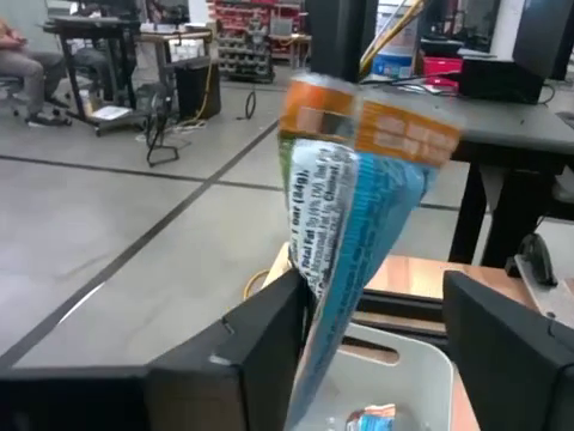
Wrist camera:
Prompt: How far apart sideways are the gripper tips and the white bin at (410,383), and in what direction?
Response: Right: 4.6 cm.

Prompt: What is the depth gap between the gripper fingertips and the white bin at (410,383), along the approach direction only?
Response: 14.5 cm.

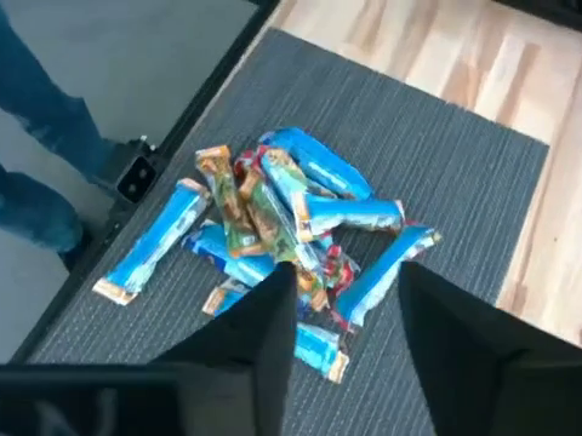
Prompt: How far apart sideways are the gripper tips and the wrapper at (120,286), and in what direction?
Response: Left: 19.0 cm.

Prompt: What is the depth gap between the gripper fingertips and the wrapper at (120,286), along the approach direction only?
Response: 21.4 cm.

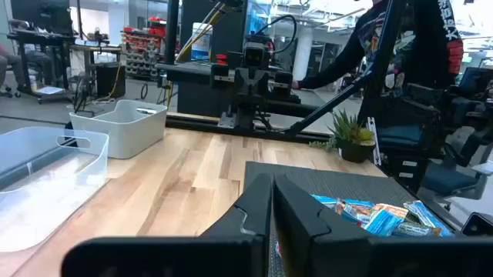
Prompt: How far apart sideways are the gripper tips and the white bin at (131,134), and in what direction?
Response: Left: 23.9 cm.

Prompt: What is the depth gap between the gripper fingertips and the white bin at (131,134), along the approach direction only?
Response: 36.0 cm.

